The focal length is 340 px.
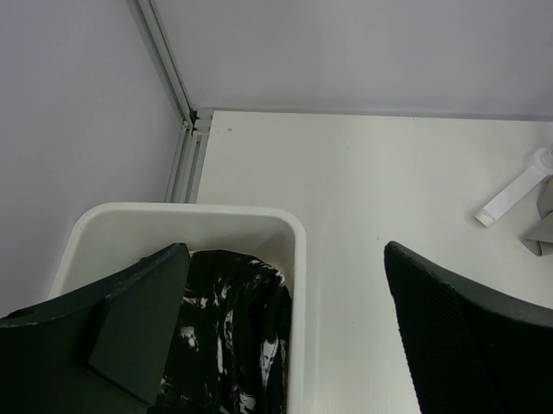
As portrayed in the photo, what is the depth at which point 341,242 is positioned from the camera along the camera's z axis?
555 mm

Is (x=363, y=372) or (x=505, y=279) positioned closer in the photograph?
(x=363, y=372)

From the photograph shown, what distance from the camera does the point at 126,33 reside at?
1.597 feet

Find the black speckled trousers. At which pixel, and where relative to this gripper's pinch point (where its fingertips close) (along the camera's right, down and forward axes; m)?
(229, 336), offset (-0.056, 0.119, 0.210)

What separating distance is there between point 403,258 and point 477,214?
0.507 m

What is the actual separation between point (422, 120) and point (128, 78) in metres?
0.535

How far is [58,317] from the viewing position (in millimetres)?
68

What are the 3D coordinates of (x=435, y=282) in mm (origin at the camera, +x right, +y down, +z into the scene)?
(45, 22, 98)

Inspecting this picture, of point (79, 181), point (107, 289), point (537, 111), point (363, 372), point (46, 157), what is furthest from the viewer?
point (537, 111)

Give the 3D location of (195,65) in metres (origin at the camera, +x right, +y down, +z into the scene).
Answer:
(-0.156, -0.259, 0.614)

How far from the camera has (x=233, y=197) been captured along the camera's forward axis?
600 mm

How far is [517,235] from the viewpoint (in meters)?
0.549

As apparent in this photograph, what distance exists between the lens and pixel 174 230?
442mm

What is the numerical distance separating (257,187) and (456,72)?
16.10 inches

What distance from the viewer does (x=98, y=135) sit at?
0.440 metres

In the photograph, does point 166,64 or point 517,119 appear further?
point 517,119

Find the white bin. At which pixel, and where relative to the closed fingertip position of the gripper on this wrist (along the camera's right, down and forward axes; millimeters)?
[296, 285], offset (16, 62, 204)

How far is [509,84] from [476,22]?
0.539ft

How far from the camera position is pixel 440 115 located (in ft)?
2.216
